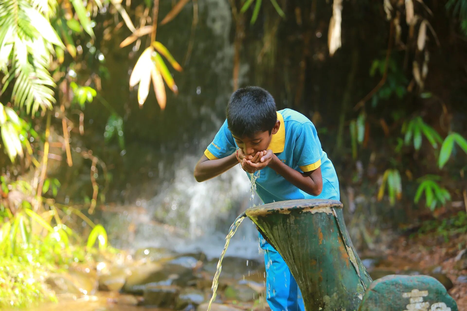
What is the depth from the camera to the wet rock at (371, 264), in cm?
488.3
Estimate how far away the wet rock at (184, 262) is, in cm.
507.0
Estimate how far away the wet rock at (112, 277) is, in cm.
451.6
